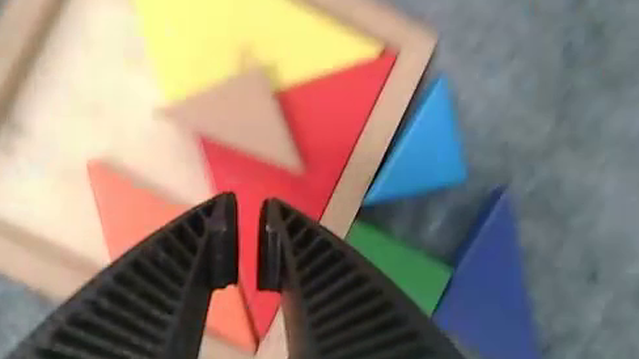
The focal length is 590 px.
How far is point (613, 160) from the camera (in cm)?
20.4
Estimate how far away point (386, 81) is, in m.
0.188
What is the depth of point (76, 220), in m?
0.184
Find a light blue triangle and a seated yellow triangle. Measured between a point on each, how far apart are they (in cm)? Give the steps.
Light blue triangle: at (420, 150), depth ≈ 18.8 cm
Seated yellow triangle: at (204, 15), depth ≈ 18.5 cm
Difference across the image ≈ 8.0 cm
Depth difference = 18.8 - 18.5 = 0.3 cm
Straight-line distance = √(difference across the image² + depth difference²) = √(8.0² + 0.3²) = 8.0 cm
